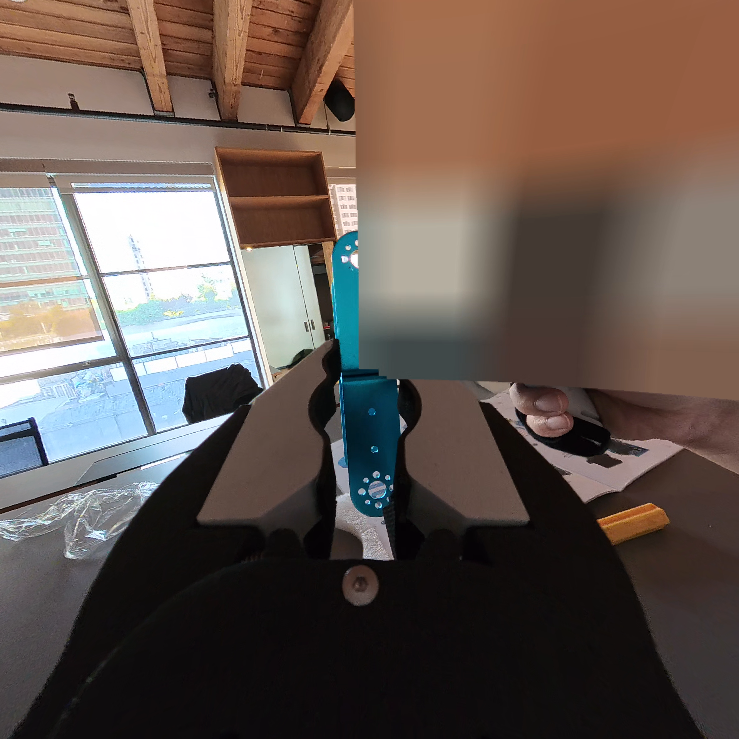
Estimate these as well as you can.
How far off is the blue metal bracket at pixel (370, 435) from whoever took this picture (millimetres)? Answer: Around 137mm.
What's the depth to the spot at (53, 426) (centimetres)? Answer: Roughly 284.7cm.
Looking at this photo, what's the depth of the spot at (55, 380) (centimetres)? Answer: About 280.6cm from the camera.
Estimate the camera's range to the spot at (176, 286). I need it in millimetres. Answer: 3130mm or so.
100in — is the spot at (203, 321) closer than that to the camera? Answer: No
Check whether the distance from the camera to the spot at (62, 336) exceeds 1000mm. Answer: Yes
